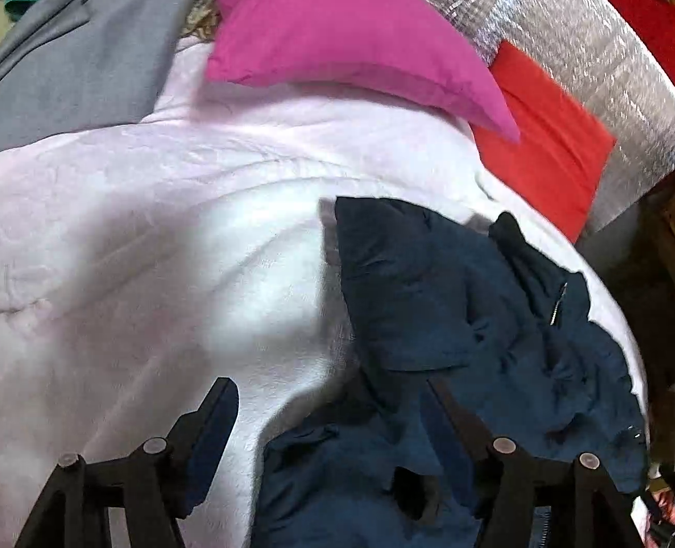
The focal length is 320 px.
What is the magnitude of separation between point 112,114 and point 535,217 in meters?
0.646

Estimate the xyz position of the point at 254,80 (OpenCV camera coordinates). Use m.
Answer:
(-0.063, -0.154, 0.213)

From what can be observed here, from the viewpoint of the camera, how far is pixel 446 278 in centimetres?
19.5

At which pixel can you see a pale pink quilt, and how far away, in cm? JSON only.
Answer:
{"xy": [94, 256], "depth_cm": 15.6}

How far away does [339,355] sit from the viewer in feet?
0.607

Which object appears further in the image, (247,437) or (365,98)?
(365,98)

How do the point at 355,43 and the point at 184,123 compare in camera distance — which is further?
the point at 184,123

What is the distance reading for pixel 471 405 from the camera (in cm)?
14.5

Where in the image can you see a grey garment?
(68,64)

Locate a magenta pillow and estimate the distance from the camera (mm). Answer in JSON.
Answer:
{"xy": [343, 33], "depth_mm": 217}

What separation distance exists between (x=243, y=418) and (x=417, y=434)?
8.5 cm

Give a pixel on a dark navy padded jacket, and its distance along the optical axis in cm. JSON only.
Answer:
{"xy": [457, 318], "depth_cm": 17.8}

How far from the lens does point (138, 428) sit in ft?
0.384

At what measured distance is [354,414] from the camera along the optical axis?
14.3 cm

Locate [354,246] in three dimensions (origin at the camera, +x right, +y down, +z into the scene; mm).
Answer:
(11, -18, 203)

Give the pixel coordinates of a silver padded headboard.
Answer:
(602, 54)

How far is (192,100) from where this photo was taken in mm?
297

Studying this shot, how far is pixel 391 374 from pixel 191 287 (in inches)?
4.74

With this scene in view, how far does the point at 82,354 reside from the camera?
123 millimetres

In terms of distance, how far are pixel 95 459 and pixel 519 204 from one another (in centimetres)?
62.8

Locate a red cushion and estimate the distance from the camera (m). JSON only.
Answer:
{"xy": [550, 137], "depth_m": 0.551}

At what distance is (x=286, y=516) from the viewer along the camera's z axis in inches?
4.57
